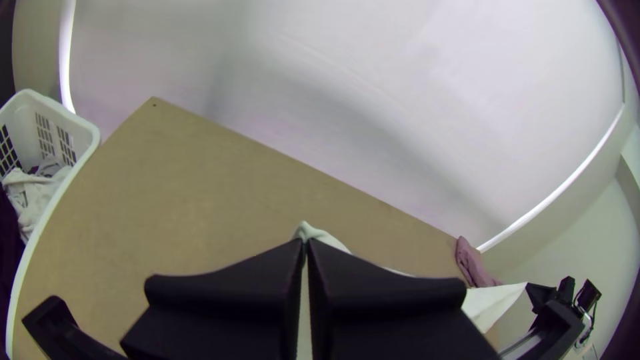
I'm checking: pixel <419, 57> further than 10 in from the camera? yes
Please give distance of pixel <145, 163> from pixel <408, 95>. Answer in inches. 20.3 in
Depth estimate for pixel <408, 95>, please. Answer in inches. 16.9 in
I want to know how far pixel <145, 163> is from the camera. Answer in inches. 11.7 in
Not the pixel distance, the real one: how far is pixel <297, 162> from pixel <187, 35>? Answer in inches. 14.1 in
Looking at this photo, what's the depth of pixel <410, 242>? Answer in inches. 20.2 in
Work out whether pixel <187, 35> or pixel <409, 197> is the more distant one. pixel <409, 197>
